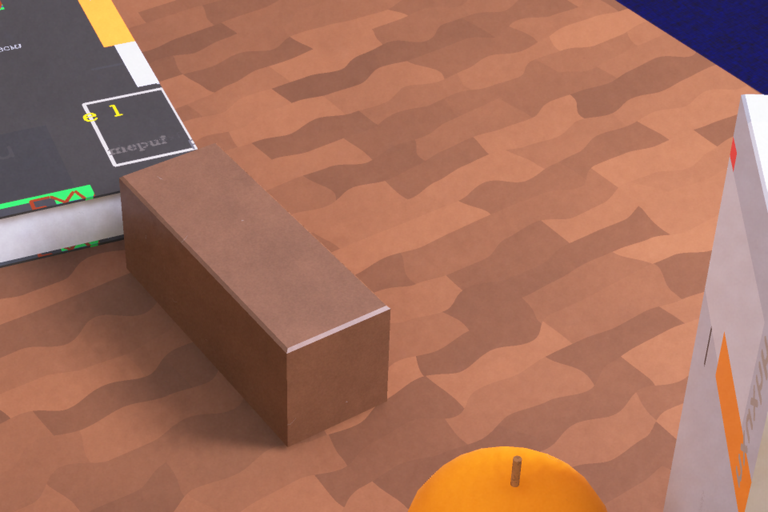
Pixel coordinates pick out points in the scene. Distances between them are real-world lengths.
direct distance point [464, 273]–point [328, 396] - 10 cm
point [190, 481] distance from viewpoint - 57 cm
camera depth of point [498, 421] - 60 cm
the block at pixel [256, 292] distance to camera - 58 cm
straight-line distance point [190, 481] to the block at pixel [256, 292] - 7 cm
